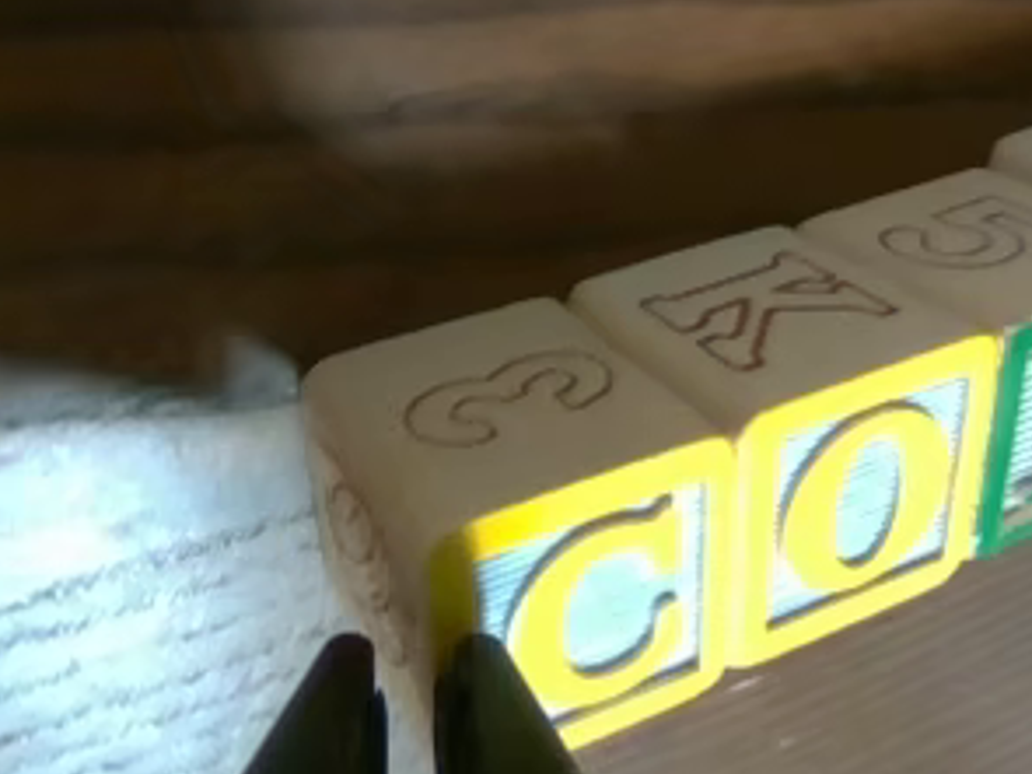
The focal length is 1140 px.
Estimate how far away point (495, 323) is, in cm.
11.7
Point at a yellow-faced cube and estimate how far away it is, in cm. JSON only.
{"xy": [827, 369], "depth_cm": 10.2}
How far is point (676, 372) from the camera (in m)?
0.10
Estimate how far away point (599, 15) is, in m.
0.11
